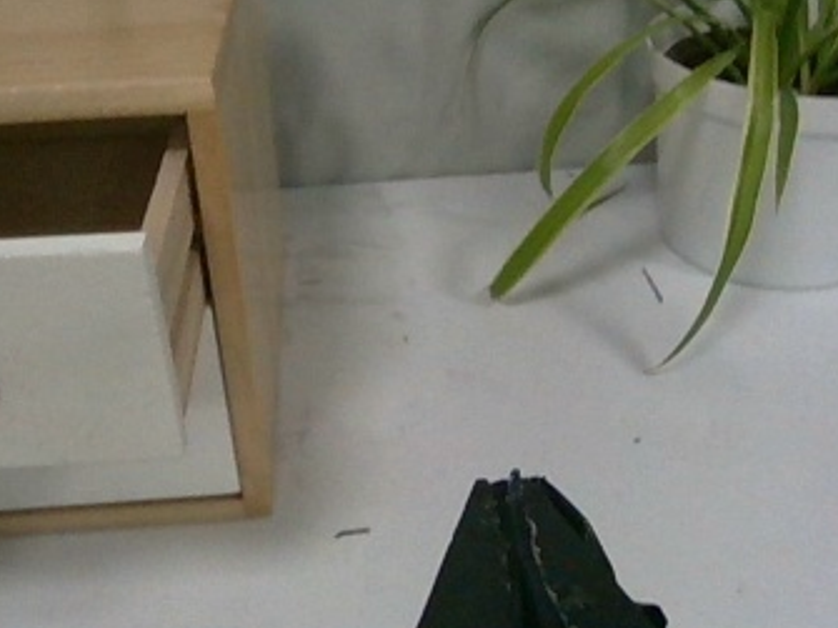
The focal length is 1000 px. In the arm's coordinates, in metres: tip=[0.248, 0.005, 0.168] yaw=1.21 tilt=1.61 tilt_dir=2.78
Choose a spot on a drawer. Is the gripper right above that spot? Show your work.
Drawer: at (33, 341)
Where the gripper would land: below the picture
Offset right in the picture ≈ -0.113 m
Offset up in the picture ≈ 0.168 m
Picture right, in the arm's axes = (cos(yaw), sin(yaw)) = (cos(1.21), sin(1.21)) = (0.353, 0.936)
Picture up, in the arm's axes = (-sin(yaw), cos(yaw)) = (-0.936, 0.353)
Move = offset right × picture right + offset up × picture up = -0.113 × (0.353, 0.936) + 0.168 × (-0.936, 0.353) = (-0.197, -0.046) m
Target = tip + move = (0.248, 0.005) + (-0.197, -0.046) = (0.051, -0.041) m
Distance to move = √((-0.197)² + (-0.046)²) = 0.202 m
Lined up (within 0.02 m)? 0.202 ≥ 0.02, so no
